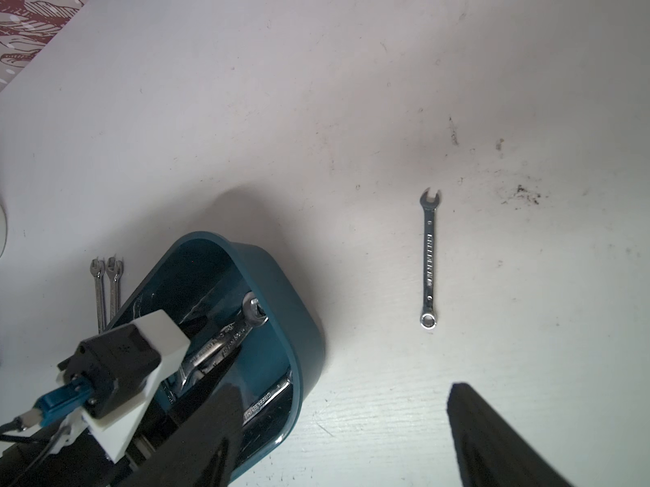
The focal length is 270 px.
Give an estimate of the distance between pixel (443, 102) and pixel (391, 138). In millimeters, please. about 45 millimeters
Give the 3D distance separating pixel (452, 421) and pixel (529, 300). In millimeters, please. about 135 millimeters
depth from camera for pixel (35, 360)
In millimeters, please. about 455 millimeters
Need depth of pixel (529, 300) from the camera. In millimeters, please. about 181 millimeters
